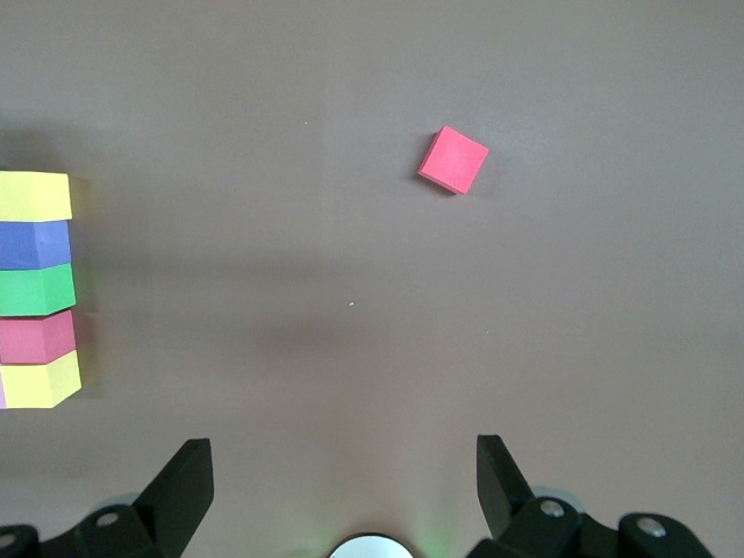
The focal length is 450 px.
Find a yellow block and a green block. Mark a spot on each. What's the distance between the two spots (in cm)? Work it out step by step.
Yellow block: pixel (31, 197), depth ≈ 54.3 cm
Green block: pixel (29, 291), depth ≈ 56.3 cm
Gap in the image plane ≈ 11.7 cm
Depth gap = 56.3 − 54.3 = 2.0 cm
Straight-line distance = √(gap in the image plane² + depth gap²) = √(11.7² + 2.0²) = 11.9 cm
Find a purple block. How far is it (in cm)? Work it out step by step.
Position in the image: (29, 244)
Opposite edges: (34, 223), (35, 269)
Apparent size = √((35 − 34)² + (269 − 223)²) = 46 px
True size ≈ 5.8 cm
Depth = focal length × true size / apparent size = 450 × 5.8 / 46 = 56.7 cm
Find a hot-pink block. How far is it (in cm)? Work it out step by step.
Position in the image: (29, 340)
Opposite edges: (33, 318), (39, 364)
Apparent size = √((39 − 33)² + (364 − 318)²) = 46 px
True size ≈ 6.2 cm
Depth = focal length × true size / apparent size = 450 × 6.2 / 46 = 60.7 cm
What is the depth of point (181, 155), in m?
0.590
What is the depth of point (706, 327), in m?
0.633
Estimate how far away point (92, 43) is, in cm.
56.3
